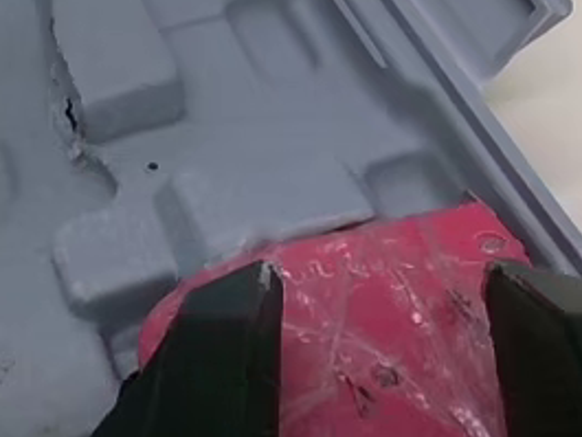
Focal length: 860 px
**The spot at pixel (69, 38) is further than the spot at pixel (264, 343) by how much?
[A] 3.3 centimeters [B] 6.5 centimeters [C] 1.7 centimeters [D] 0.9 centimeters**
B

**What is the depth value of the spot at pixel (189, 132)?
[A] 15.2 centimeters [B] 29.5 centimeters**
A

**Is the spot at pixel (16, 82) further back in the scene than the spot at pixel (231, 196)?
[A] Yes [B] No**
A

**How far from the camera would you say the spot at pixel (473, 222) is?
[A] 34.7 centimeters [B] 21.1 centimeters [C] 57.2 centimeters [D] 12.8 centimeters**
D

**In this picture, how far from the camera is the spot at pixel (29, 301)?
[A] 13.2 centimeters [B] 31.5 centimeters [C] 20.4 centimeters [D] 8.5 centimeters**
A

**What is the Euclidean distance between the spot at pixel (29, 301) and the spot at pixel (16, 82)?
[A] 4.8 centimeters [B] 10.4 centimeters**
A

